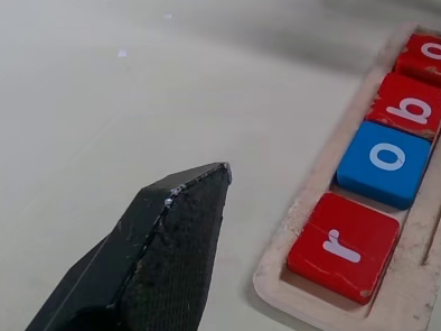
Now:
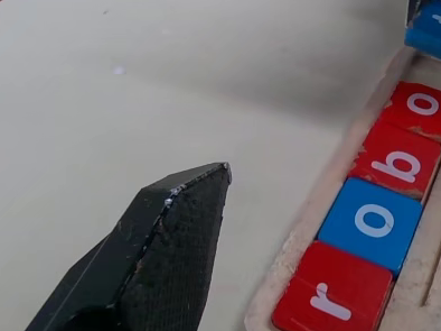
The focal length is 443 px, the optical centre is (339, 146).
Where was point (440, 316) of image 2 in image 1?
[439, 275]
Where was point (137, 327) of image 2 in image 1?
on the gripper
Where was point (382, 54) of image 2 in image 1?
[382, 32]
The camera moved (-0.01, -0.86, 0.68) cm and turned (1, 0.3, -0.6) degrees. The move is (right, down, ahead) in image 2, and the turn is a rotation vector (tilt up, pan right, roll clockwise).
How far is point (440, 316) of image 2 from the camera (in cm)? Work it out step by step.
Match in image 1: (439, 275)
Lens distortion: small
With the camera's turn undone = (439, 275) rotated by (-1, -0.3, 0.6) degrees = (436, 284)
Disparity in y = 284 - 316 = -32 px
Pixels from centre = 284 - 146 = 138 px
Depth = (focal length · move down - pixels from centre · move ahead) / disparity = (443 · (-0.86) - 138 · 0.68) / (-32) = (-380.98 - 93.84) / (-32) = -474.82 / (-32) = 14.8 cm
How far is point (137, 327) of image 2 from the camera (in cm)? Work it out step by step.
Match in image 1: it moves with the camera, so can't triangulate
Estimated depth ≈ 6.1 cm
